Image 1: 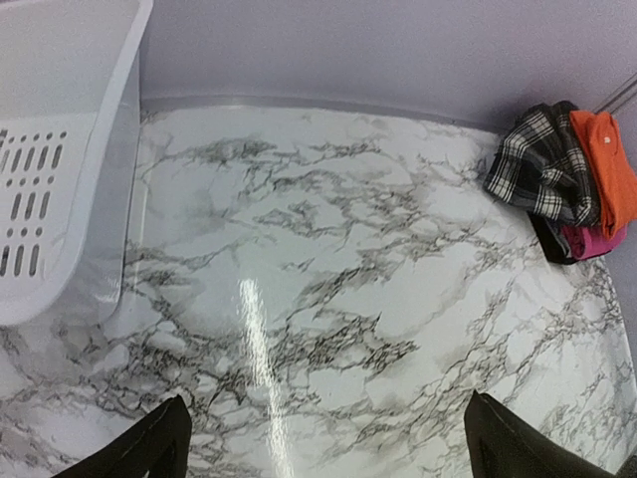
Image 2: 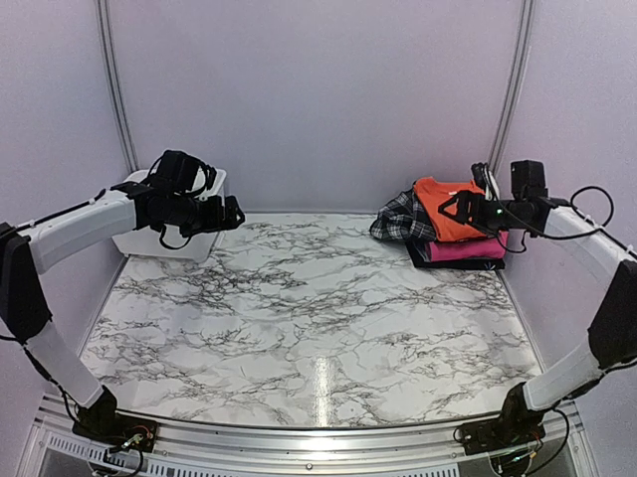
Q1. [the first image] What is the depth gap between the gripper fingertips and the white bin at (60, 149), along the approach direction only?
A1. The axial distance from the jaws to the white bin at (60, 149) is 22.8 cm.

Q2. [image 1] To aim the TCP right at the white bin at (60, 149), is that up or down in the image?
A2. To face the white bin at (60, 149) head-on, the arm should shift in its camera frame up.

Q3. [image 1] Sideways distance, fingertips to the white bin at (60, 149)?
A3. I need to move sideways to line up with the white bin at (60, 149), and the move is 28.6 cm left.

